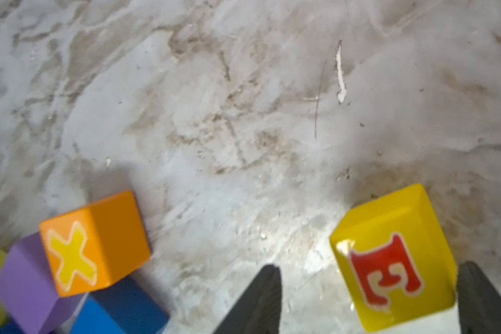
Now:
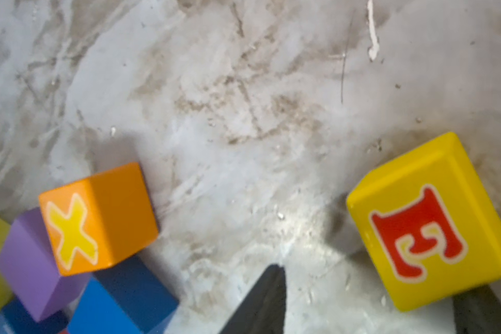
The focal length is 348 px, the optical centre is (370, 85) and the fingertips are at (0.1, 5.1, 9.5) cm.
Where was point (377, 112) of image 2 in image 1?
[346, 146]
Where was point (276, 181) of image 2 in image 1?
[259, 206]
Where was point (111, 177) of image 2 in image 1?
[110, 205]
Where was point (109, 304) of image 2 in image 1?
[105, 321]
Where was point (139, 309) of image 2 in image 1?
[133, 324]
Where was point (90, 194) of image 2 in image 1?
[90, 221]
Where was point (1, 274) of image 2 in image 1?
out of view
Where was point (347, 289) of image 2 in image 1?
[321, 298]
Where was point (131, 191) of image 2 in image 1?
[127, 217]
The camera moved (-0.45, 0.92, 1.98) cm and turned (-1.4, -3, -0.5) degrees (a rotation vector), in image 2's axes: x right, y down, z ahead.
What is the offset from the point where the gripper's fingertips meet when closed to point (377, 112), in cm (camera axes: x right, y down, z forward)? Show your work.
Same point in image 1: (346, 146)
Lens distortion: small, but non-square pixels can throw off triangulation
Depth by eye ≈ 10.0 cm
Right of the camera = (x − centre x) × depth / focal length = (377 − 370) × 10.0 / 348 = 0.2 cm
Down from the camera = (y − centre y) × depth / focal length = (112 − 85) × 10.0 / 348 = 0.8 cm
Offset = (right, down, depth) − fingertips = (0.2, 0.8, 10.0) − (0.1, 5.1, 9.5) = (0.1, -4.3, 0.5) cm
Between the fingers? no
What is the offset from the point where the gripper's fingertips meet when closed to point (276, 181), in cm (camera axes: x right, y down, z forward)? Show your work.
Same point in image 1: (259, 206)
Lens distortion: small, but non-square pixels can throw off triangulation
Depth by eye ≈ 11.3 cm
Right of the camera ≈ -3.0 cm
Down from the camera ≈ 2.9 cm
Offset = (right, down, depth) − fingertips = (-3.0, 2.9, 11.3) − (0.1, 5.1, 9.5) = (-3.1, -2.2, 1.8) cm
Between the fingers? no
